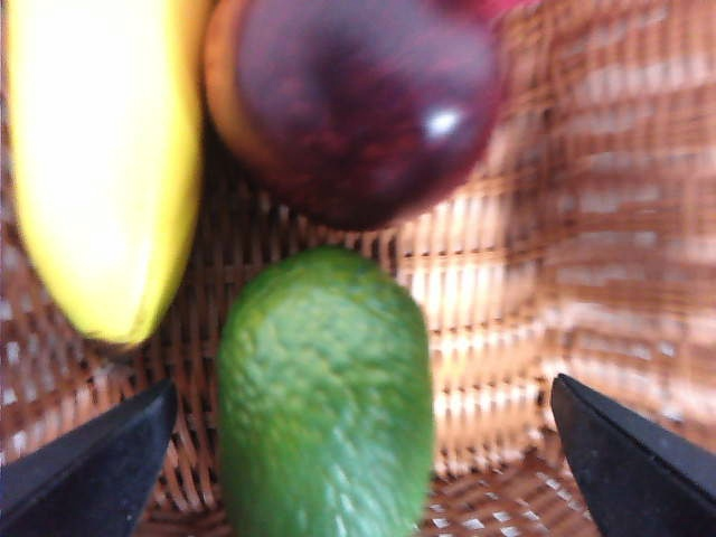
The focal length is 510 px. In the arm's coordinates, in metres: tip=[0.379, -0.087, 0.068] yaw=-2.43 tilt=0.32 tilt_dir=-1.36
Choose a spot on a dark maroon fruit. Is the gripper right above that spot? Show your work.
Dark maroon fruit: at (358, 100)
Spot straight below the gripper: (370, 391)
Error right in the picture ≈ -0.007 m
Error up in the picture ≈ 0.063 m
Picture right, in the arm's axes = (cos(yaw), sin(yaw)) = (cos(-2.43), sin(-2.43)) = (-0.757, -0.653)
Picture up, in the arm's axes = (-sin(yaw), cos(yaw)) = (0.653, -0.757)
Move = error right × picture right + error up × picture up = -0.007 × (-0.757, -0.653) + 0.063 × (0.653, -0.757) = (0.046, -0.043) m
Target = tip + move = (0.379, -0.087) + (0.046, -0.043) = (0.425, -0.130) m
Distance to move = √(0.046² + (-0.043)²) = 0.063 m
Lined up (within 0.02 m)? 0.063 ≥ 0.02, so no
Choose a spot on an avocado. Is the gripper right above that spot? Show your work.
Avocado: at (323, 403)
Spot straight below the gripper: (370, 391)
Error right in the picture ≈ -0.013 m
Error up in the picture ≈ 0.005 m, ignoring height (the point only appears below the landing spot because of the viewpoint)
Picture right, in the arm's axes = (cos(yaw), sin(yaw)) = (cos(-2.43), sin(-2.43)) = (-0.757, -0.653)
Picture up, in the arm's axes = (-sin(yaw), cos(yaw)) = (0.653, -0.757)
Move = error right × picture right + error up × picture up = -0.013 × (-0.757, -0.653) + 0.005 × (0.653, -0.757) = (0.013, 0.005) m
Target = tip + move = (0.379, -0.087) + (0.013, 0.005) = (0.392, -0.082) m
Distance to move = √(0.013² + 0.005²) = 0.014 m
Lined up (within 0.02 m)? 0.014 < 0.02, so yes
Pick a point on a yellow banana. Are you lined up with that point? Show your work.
Yellow banana: at (106, 168)
Spot straight below the gripper: (370, 391)
Error right in the picture ≈ -0.056 m
Error up in the picture ≈ 0.052 m
Picture right, in the arm's axes = (cos(yaw), sin(yaw)) = (cos(-2.43), sin(-2.43)) = (-0.757, -0.653)
Picture up, in the arm's axes = (-sin(yaw), cos(yaw)) = (0.653, -0.757)
Move = error right × picture right + error up × picture up = -0.056 × (-0.757, -0.653) + 0.052 × (0.653, -0.757) = (0.076, -0.003) m
Target = tip + move = (0.379, -0.087) + (0.076, -0.003) = (0.455, -0.090) m
Distance to move = √(0.076² + (-0.003)²) = 0.076 m
Lined up (within 0.02 m)? 0.076 ≥ 0.02, so no
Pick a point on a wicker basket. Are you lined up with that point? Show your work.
Wicker basket: at (581, 224)
Spot straight below the gripper: (370, 391)
Error right in the picture ≈ 0.066 m
Error up in the picture ≈ 0.040 m
Picture right, in the arm's axes = (cos(yaw), sin(yaw)) = (cos(-2.43), sin(-2.43)) = (-0.757, -0.653)
Picture up, in the arm's axes = (-sin(yaw), cos(yaw)) = (0.653, -0.757)
Move = error right × picture right + error up × picture up = 0.066 × (-0.757, -0.653) + 0.040 × (0.653, -0.757) = (-0.024, -0.073) m
Target = tip + move = (0.379, -0.087) + (-0.024, -0.073) = (0.355, -0.160) m
Distance to move = √((-0.024)² + (-0.073)²) = 0.077 m
Lined up (within 0.02 m)? 0.077 ≥ 0.02, so no
